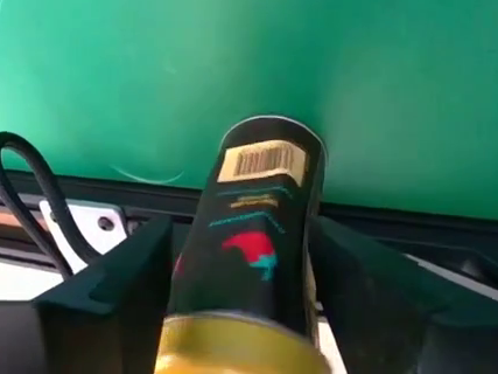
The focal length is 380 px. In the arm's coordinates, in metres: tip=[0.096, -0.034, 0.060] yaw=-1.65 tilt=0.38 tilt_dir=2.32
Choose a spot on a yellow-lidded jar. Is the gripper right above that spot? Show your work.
Yellow-lidded jar: at (254, 244)
Spot straight below the gripper: (257, 139)
Gap right in the picture ≈ 0.006 m
Gap up in the picture ≈ -0.006 m
Picture right, in the arm's axes = (cos(yaw), sin(yaw)) = (cos(-1.65), sin(-1.65)) = (-0.079, -0.997)
Picture up, in the arm's axes = (-sin(yaw), cos(yaw)) = (0.997, -0.079)
Move = gap right · picture right + gap up · picture up = 0.006 · (-0.079, -0.997) + (-0.006) · (0.997, -0.079) = (-0.006, -0.006) m
Goal = tip + move = (0.096, -0.034) + (-0.006, -0.006) = (0.090, -0.040) m
Length of the move = √((-0.006)² + (-0.006)²) = 0.008 m
Lined up (within 0.02 m)? 0.008 < 0.02, so yes
